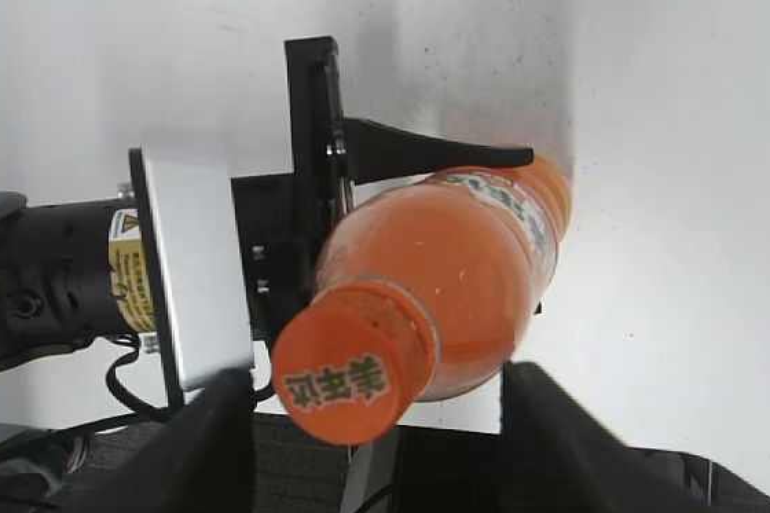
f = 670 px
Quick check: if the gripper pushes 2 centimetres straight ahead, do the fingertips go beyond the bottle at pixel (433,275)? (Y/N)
N
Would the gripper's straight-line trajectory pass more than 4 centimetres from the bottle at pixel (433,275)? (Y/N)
N
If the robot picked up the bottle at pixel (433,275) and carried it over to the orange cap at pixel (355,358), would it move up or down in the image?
down
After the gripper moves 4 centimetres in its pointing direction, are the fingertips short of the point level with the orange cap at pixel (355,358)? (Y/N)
N
